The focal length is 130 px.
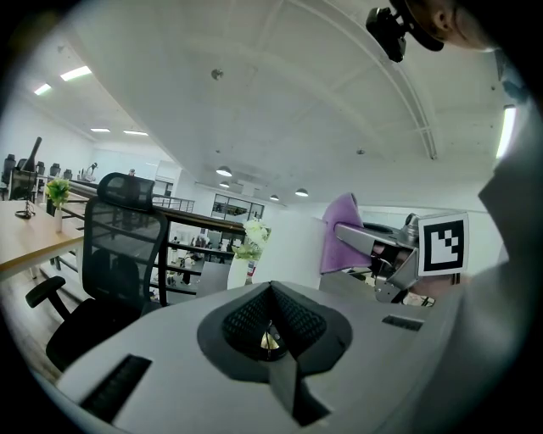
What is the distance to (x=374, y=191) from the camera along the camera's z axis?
11.077 feet

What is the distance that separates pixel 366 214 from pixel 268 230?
552.7 centimetres

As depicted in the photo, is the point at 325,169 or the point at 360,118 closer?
the point at 360,118

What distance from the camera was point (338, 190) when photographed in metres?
4.593

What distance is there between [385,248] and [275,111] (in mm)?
3318

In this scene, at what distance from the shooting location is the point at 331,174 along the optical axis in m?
4.580

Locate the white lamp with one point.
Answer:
(288, 247)

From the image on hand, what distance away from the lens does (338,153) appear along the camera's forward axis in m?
3.387

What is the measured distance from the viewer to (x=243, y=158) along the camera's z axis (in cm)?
451.2

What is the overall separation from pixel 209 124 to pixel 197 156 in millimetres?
1701

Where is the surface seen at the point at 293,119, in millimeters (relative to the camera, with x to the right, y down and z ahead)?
(535, -2296, 2565)

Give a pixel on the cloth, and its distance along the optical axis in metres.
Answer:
(341, 245), 0.205 metres

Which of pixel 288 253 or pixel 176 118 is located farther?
pixel 176 118

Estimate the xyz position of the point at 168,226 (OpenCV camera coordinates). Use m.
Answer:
(-0.665, 0.068, 0.697)

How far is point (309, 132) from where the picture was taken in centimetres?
289.8

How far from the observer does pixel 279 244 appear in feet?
0.802

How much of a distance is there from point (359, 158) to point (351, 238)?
4438 millimetres

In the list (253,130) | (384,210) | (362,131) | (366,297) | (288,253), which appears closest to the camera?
(288,253)

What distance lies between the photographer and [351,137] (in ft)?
8.590
